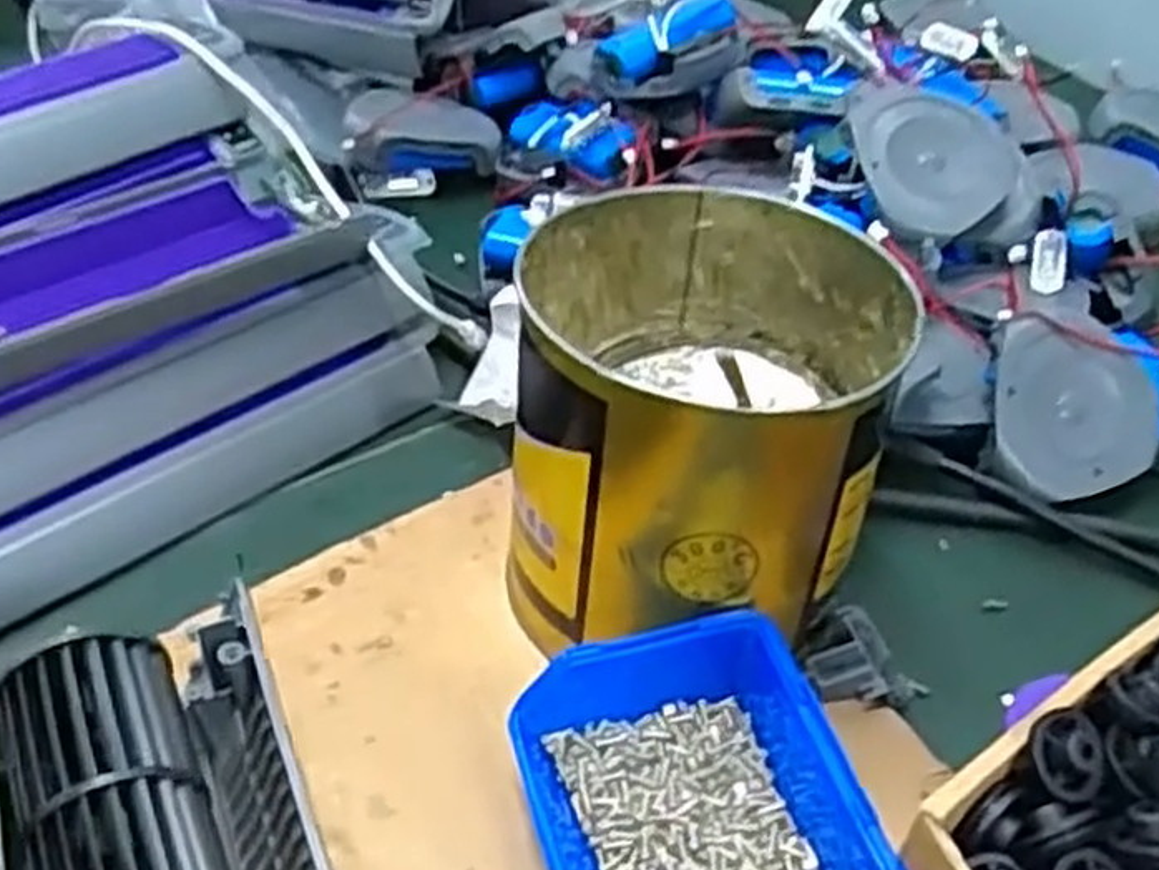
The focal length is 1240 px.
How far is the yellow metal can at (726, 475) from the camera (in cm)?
41.0
